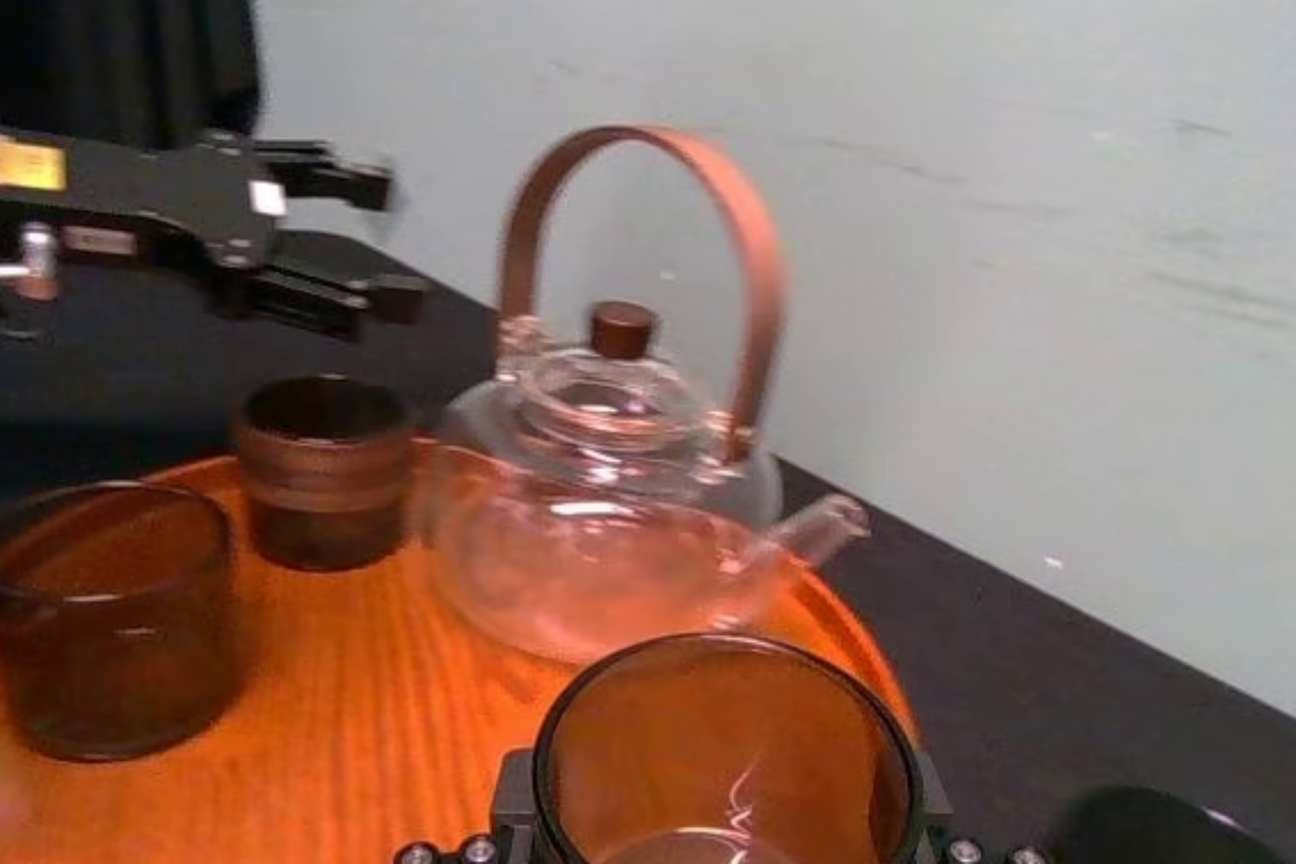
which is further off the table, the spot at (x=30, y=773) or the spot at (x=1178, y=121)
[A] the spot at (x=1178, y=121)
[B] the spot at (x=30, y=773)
[A] the spot at (x=1178, y=121)
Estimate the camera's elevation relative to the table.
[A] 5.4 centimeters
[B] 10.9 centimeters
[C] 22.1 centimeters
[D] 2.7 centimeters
[C] 22.1 centimeters
